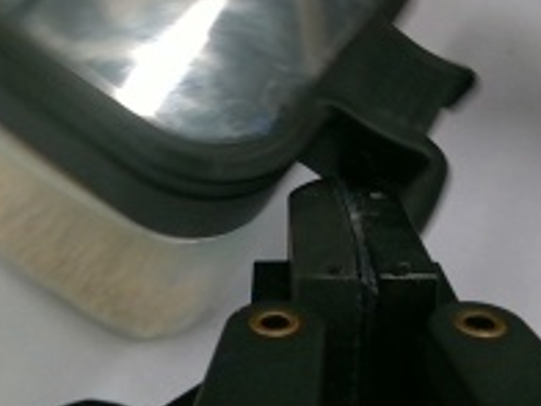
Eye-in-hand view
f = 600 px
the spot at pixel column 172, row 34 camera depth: 9cm
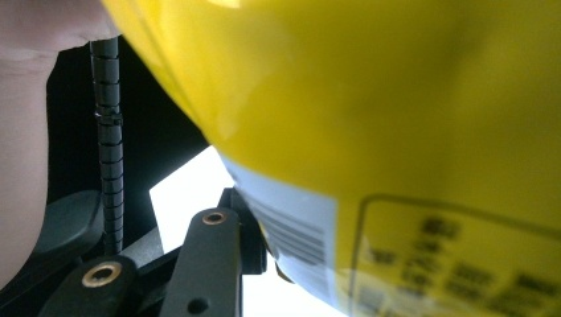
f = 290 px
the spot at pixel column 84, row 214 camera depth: 23cm
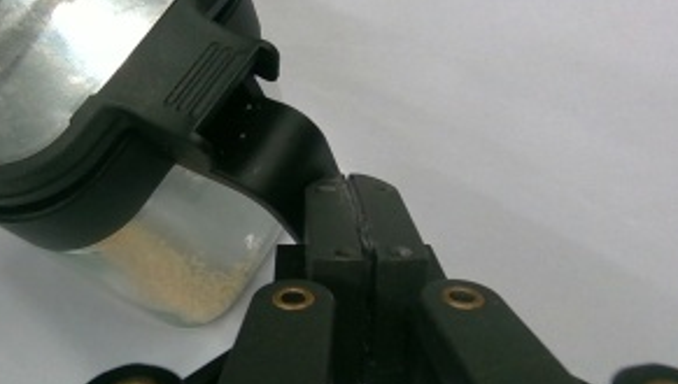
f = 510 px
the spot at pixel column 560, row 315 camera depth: 14cm
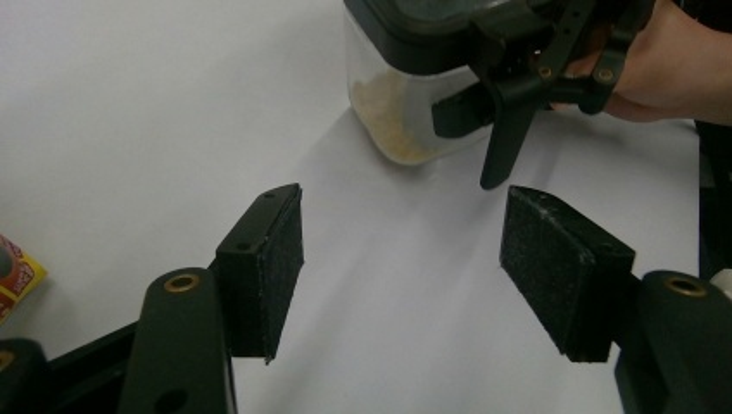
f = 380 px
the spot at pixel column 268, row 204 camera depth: 9cm
